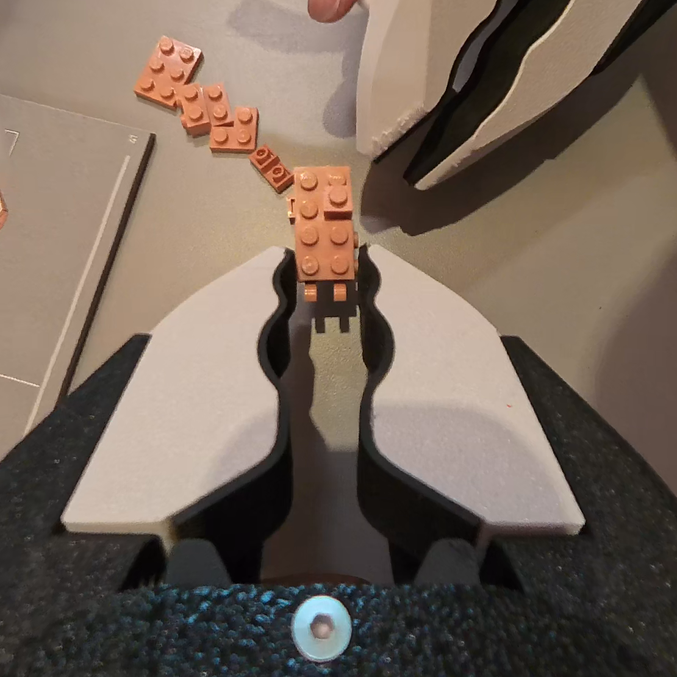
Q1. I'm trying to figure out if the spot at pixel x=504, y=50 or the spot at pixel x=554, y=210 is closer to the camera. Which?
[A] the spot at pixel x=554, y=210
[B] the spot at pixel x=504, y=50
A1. B

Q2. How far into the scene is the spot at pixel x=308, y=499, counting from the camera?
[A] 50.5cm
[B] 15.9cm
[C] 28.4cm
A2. B

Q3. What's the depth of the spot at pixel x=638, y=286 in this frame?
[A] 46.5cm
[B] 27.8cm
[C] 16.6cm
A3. C

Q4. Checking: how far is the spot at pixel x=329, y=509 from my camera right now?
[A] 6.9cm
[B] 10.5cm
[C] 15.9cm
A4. C

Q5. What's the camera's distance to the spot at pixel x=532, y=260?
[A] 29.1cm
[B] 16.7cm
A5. B

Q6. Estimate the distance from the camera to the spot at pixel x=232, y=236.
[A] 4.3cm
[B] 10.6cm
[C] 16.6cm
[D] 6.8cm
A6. C

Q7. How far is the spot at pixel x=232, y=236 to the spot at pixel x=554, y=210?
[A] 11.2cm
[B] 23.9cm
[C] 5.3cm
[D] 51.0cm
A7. A

